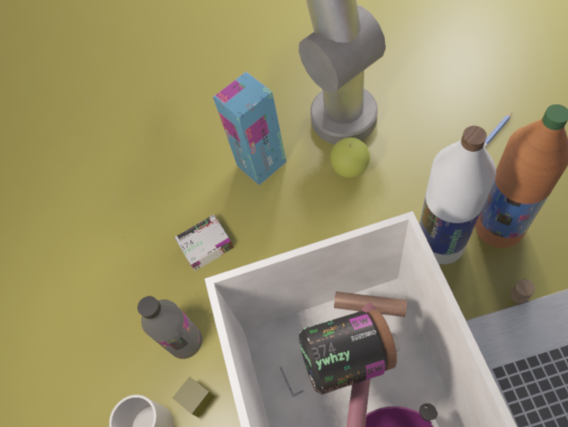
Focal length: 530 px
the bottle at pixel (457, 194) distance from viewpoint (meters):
0.72
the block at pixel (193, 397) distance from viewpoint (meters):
0.82
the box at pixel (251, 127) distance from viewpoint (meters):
0.91
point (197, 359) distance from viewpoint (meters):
0.89
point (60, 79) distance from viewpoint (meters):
1.25
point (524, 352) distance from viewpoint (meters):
0.81
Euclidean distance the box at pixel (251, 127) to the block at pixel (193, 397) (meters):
0.45
